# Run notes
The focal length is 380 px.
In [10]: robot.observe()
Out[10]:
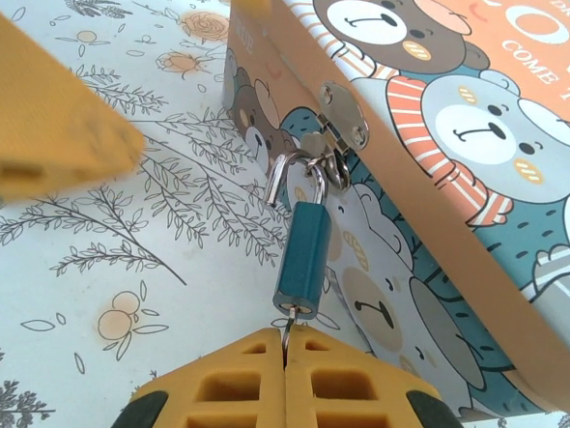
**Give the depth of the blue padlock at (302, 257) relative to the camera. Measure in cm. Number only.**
9.5

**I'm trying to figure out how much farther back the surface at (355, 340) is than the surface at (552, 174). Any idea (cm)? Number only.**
4.7

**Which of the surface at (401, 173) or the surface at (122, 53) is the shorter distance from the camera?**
surface at (401, 173)

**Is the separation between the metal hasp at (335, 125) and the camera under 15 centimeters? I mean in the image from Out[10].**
Yes.

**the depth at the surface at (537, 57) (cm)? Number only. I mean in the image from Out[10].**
12.1

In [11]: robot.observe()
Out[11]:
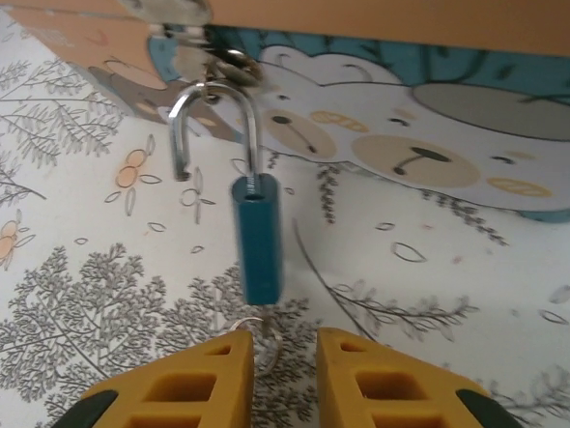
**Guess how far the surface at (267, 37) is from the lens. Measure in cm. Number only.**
6.8

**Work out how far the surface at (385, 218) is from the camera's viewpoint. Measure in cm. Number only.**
10.5

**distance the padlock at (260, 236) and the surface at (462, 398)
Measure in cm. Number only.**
4.7

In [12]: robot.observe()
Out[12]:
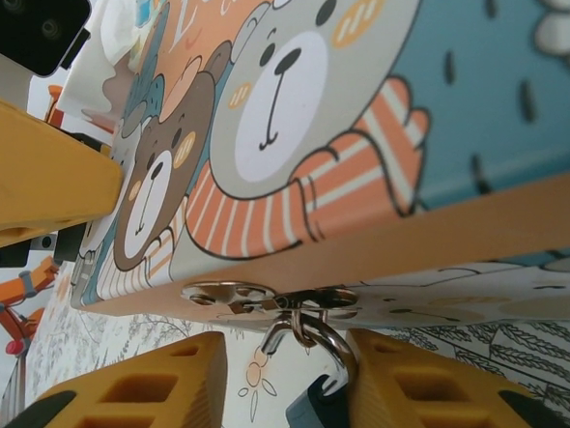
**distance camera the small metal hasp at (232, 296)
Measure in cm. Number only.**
6.8

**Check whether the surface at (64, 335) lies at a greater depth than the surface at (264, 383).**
Yes.

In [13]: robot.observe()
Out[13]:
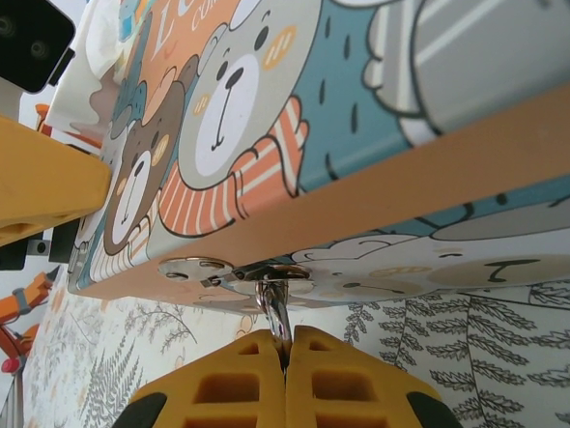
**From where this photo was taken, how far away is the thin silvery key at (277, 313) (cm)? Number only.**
8.7

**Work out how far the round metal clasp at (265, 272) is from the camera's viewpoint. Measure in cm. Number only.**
8.5

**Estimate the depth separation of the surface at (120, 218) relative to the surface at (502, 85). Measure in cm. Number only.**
7.1

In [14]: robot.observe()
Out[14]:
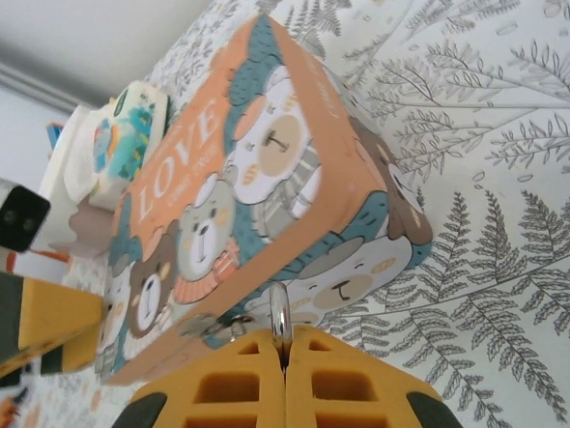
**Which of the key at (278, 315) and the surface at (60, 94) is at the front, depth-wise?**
key at (278, 315)

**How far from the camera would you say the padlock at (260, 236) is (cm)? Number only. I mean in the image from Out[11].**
8.3

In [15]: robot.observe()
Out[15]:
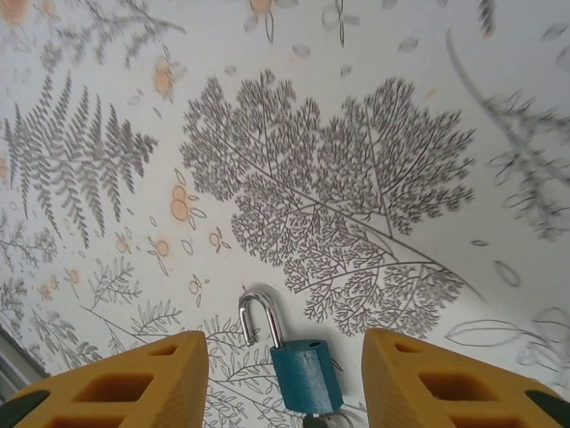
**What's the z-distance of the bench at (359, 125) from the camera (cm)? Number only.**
12.9

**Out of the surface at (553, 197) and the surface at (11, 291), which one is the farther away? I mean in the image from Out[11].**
surface at (11, 291)

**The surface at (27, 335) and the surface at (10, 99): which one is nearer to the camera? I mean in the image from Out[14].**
surface at (27, 335)

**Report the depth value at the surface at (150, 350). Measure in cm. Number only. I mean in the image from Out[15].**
8.0

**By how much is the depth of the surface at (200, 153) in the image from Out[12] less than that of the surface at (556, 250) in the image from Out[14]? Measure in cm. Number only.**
5.1

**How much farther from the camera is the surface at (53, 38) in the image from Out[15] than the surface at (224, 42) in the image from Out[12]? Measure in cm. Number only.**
13.4

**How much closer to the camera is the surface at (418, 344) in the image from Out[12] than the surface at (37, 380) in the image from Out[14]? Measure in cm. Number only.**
48.3

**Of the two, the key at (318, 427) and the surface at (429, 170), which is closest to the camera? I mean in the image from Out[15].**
surface at (429, 170)

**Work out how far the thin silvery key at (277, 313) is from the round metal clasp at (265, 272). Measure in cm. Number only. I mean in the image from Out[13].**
1.0

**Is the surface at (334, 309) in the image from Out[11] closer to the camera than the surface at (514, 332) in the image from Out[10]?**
No.

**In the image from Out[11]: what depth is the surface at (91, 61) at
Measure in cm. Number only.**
11.5

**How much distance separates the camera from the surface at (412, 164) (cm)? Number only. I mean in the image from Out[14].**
17.9

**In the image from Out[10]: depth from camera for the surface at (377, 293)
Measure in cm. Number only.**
11.8

